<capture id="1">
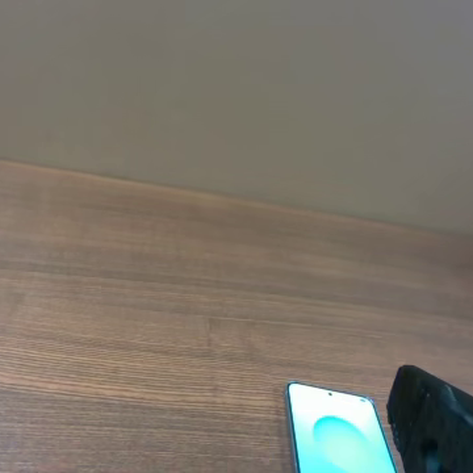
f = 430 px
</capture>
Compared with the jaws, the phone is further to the right in the image.
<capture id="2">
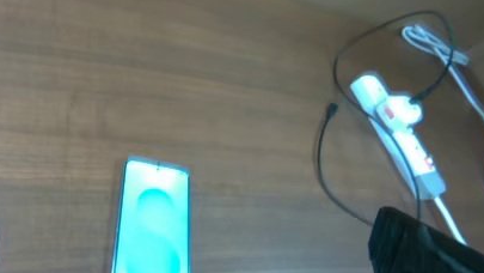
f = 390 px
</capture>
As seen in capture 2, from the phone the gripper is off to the right.
